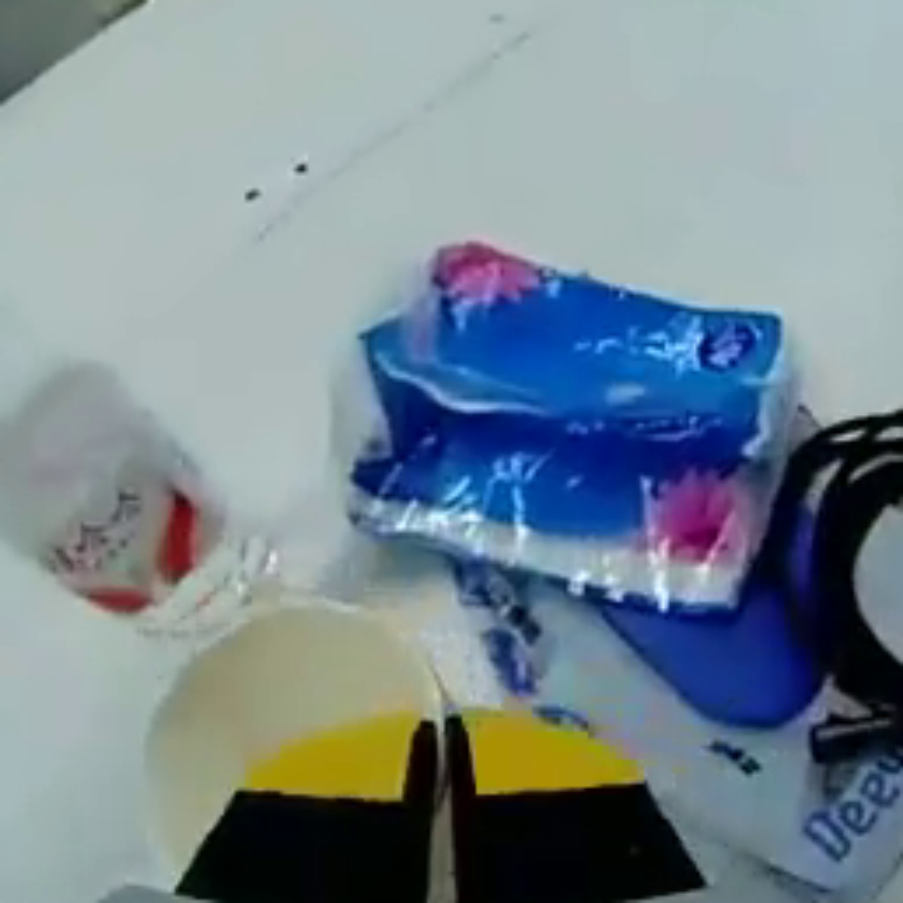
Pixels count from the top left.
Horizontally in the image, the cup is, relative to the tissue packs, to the left.
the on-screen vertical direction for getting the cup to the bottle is up
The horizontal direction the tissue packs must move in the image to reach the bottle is left.
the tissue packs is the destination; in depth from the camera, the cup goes farther
